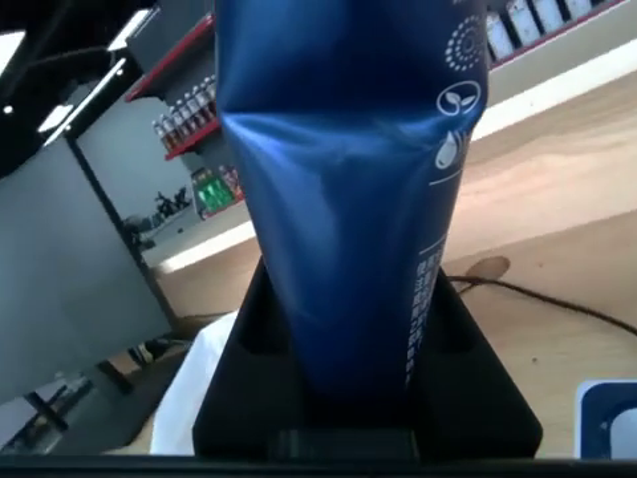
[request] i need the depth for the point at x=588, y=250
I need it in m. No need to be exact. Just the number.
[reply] 0.41
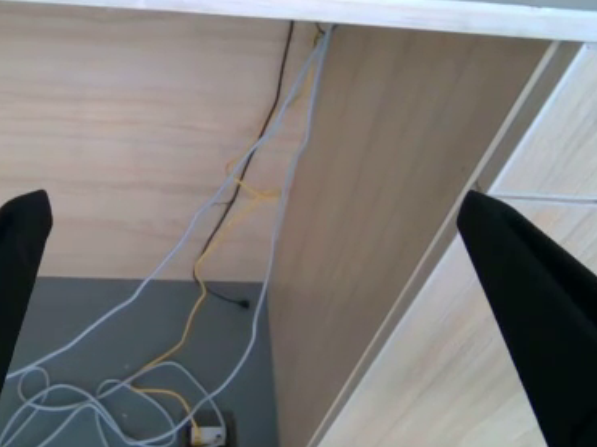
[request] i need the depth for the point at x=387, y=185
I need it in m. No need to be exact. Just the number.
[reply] 0.62
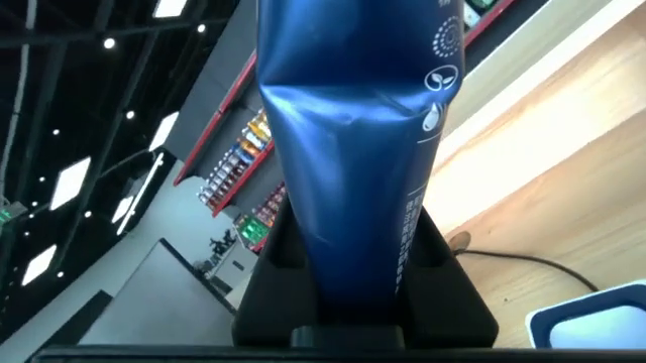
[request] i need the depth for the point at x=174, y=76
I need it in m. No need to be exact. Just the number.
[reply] 4.53
